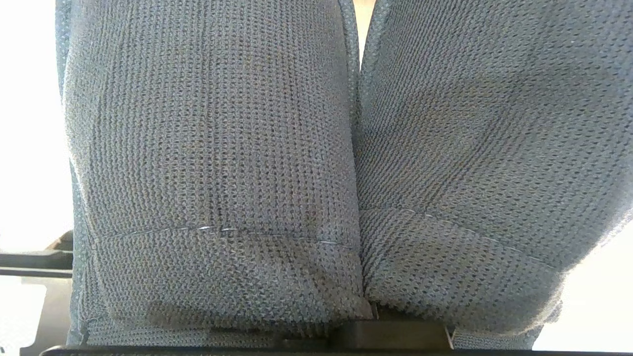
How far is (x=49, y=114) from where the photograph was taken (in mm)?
526

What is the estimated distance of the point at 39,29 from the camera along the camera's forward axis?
515 millimetres

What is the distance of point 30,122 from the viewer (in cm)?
52.6

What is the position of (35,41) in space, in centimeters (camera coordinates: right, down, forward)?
(-46.3, -22.5, 51.7)

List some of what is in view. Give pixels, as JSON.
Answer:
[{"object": "slippers", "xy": [316, 163]}]

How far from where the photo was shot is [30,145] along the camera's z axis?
0.529 m

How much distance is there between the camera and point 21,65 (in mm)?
520

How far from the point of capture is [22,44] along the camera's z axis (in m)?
0.517

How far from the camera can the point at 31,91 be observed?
52.3 centimetres

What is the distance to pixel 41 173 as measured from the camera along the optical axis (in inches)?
20.97
